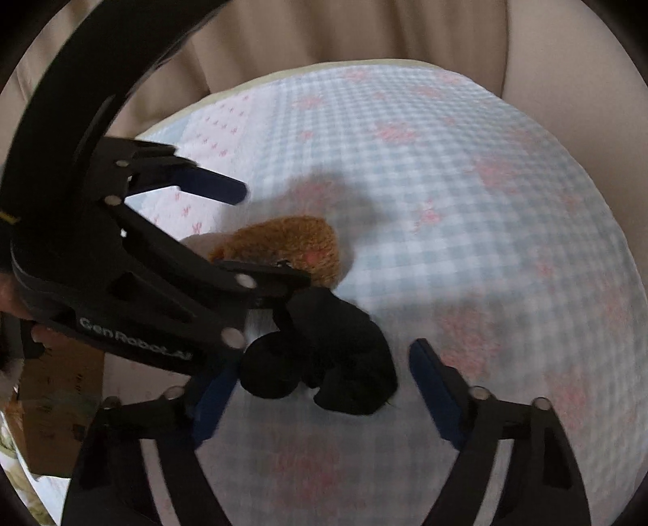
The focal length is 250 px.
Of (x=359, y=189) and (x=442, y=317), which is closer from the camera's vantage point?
(x=442, y=317)

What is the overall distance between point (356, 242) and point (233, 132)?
227 millimetres

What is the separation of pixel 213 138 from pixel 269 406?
0.992 ft

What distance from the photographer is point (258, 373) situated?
0.095 meters

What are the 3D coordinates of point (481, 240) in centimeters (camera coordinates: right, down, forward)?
(9.6, -2.1, 13.1)

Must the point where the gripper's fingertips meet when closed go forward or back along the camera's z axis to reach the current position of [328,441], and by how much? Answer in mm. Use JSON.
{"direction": "back", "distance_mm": 29}

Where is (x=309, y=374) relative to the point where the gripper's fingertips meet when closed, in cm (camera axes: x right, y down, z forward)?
(-0.8, 0.7, -2.4)

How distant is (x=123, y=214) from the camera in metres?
0.061

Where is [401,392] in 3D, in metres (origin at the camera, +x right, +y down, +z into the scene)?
(0.036, 0.055, 0.105)

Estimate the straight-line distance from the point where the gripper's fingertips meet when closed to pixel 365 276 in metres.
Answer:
0.042

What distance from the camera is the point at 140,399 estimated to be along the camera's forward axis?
12.8cm

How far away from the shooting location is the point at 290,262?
15.1 cm

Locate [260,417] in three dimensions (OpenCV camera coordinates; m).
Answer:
(-0.034, 0.074, 0.112)

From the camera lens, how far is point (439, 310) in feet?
0.390

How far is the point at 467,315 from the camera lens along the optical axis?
0.373ft

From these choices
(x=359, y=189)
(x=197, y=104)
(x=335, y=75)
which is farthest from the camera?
(x=197, y=104)

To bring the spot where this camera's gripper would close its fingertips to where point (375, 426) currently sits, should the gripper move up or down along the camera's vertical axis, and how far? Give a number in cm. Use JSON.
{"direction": "down", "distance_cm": 3.5}

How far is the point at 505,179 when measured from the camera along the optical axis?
0.148 metres

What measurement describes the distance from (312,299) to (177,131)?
40.7cm

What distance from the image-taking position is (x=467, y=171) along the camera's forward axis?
0.157 m

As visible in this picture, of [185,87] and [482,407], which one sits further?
[185,87]

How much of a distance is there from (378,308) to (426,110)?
22.3cm

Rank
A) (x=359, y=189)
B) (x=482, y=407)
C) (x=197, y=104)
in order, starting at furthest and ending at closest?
(x=197, y=104)
(x=359, y=189)
(x=482, y=407)

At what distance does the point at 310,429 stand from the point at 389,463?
0.042 meters

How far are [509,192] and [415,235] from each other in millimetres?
92

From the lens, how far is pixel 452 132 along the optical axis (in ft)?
0.600

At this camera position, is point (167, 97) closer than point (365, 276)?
No
